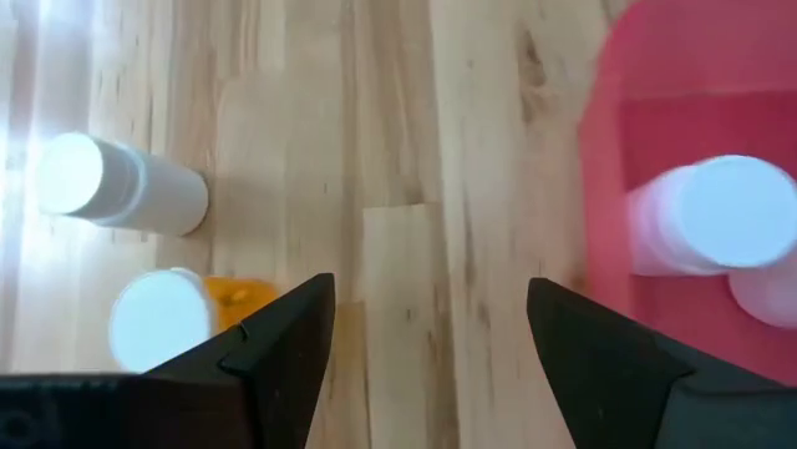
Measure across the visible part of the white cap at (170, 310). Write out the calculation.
Physical span ≈ 4.5 cm
Edges: (110, 340), (207, 292)
Apparent span = √((207 − 110)² + (340 − 292)²) = 108 px
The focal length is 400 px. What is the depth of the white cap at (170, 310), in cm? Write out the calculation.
Depth = focal length × physical span ÷ apparent span = 400 × 4.5 ÷ 108 = 16.7 cm
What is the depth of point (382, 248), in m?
0.21
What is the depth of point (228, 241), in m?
0.23
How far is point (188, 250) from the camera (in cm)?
23.2
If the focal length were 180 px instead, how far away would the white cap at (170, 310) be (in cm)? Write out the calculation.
Depth = focal length × physical span ÷ apparent span = 180 × 4.5 ÷ 108 = 7.5 cm
